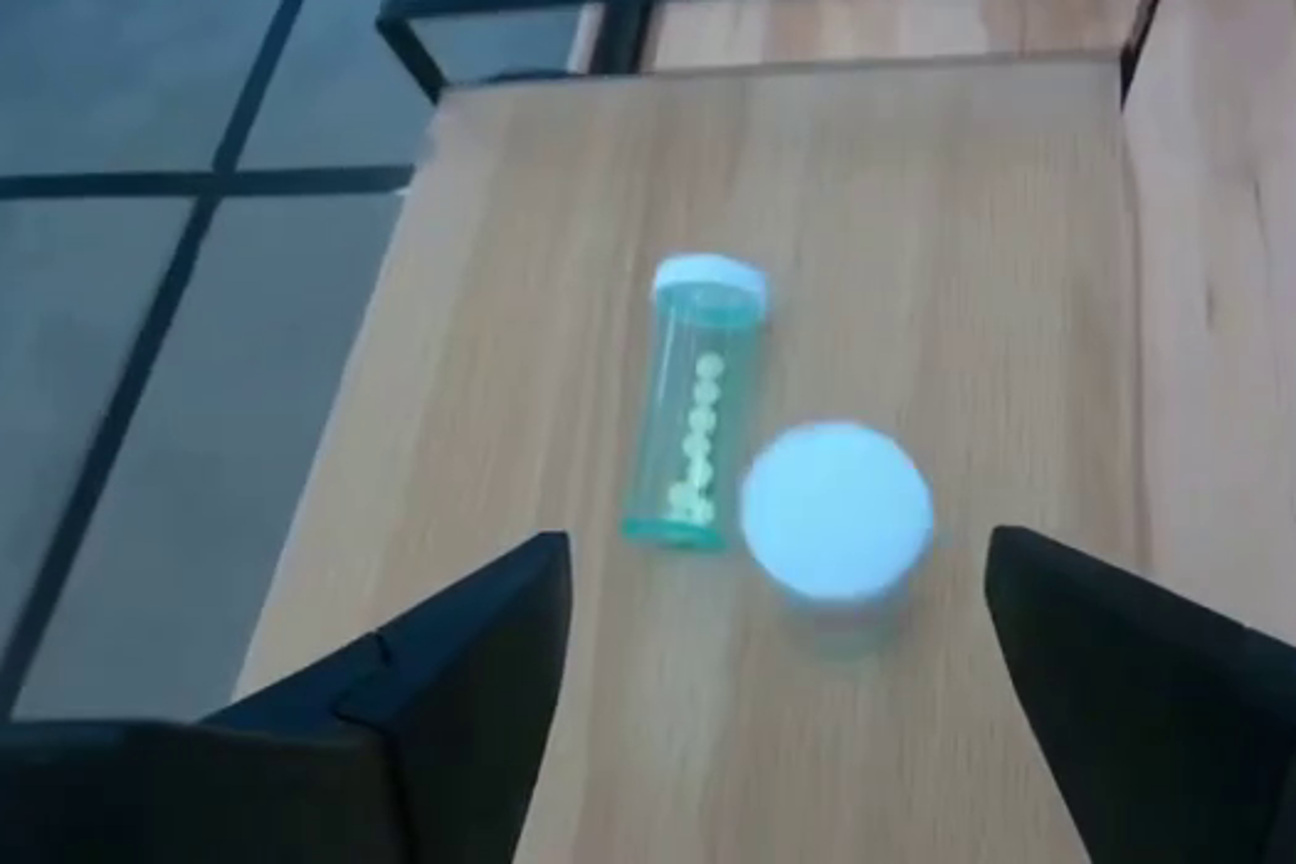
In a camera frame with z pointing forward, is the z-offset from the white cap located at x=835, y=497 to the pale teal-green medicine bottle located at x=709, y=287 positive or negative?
positive

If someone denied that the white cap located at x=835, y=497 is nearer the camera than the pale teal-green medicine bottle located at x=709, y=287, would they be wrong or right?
wrong

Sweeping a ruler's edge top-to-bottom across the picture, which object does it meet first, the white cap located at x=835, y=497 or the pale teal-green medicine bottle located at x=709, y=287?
the pale teal-green medicine bottle

